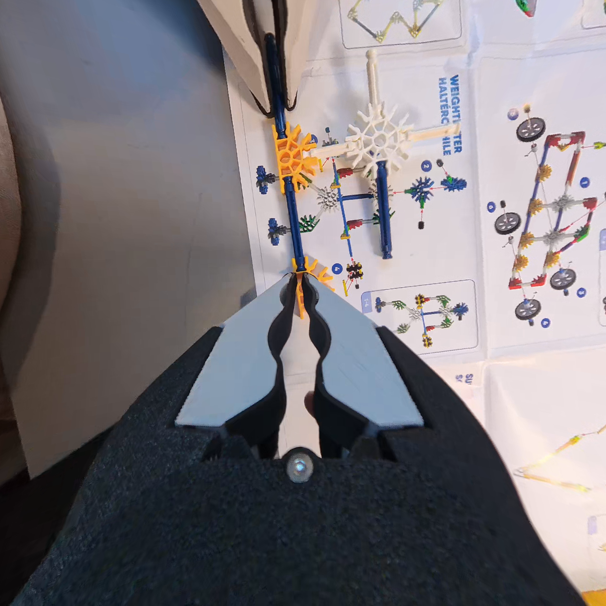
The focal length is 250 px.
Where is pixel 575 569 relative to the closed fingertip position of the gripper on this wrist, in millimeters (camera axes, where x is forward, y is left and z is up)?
(35, -201, -211)

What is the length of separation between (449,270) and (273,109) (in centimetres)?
14.4

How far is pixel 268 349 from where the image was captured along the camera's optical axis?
0.085 meters

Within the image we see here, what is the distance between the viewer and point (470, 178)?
0.521 feet

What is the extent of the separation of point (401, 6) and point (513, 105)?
88 mm

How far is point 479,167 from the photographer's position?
0.520ft

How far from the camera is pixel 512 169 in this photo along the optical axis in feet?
0.524

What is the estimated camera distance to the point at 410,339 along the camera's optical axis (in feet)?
0.551

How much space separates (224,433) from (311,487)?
0.082 feet

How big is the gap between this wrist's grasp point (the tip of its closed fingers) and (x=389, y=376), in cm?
8.8

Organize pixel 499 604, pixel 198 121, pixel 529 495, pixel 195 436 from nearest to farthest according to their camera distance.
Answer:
pixel 499 604, pixel 195 436, pixel 198 121, pixel 529 495

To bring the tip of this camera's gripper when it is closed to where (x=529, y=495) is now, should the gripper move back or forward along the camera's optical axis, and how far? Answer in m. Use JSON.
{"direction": "forward", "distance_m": 0.030}

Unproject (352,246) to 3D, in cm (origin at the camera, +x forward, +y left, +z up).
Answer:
(15.9, -3.1, 3.5)

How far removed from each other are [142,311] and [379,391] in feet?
0.482

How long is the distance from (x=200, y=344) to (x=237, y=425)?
0.112 ft

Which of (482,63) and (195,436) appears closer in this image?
(195,436)

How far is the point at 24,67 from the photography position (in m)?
0.137

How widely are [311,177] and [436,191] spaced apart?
0.078 meters

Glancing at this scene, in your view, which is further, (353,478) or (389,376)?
(389,376)

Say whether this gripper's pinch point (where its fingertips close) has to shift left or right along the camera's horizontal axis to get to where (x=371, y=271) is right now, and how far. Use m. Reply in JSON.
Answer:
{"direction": "right", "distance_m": 0.043}

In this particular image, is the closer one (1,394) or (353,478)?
(353,478)

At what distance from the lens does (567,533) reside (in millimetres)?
185

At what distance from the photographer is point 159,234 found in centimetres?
15.1

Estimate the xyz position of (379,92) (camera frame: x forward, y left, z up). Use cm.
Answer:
(15.0, -4.5, 12.4)

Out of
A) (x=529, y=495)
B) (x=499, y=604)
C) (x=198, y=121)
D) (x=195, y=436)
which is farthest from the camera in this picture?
(x=529, y=495)

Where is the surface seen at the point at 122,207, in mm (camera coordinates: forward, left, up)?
(148, 105, 56)

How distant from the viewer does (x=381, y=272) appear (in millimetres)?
162
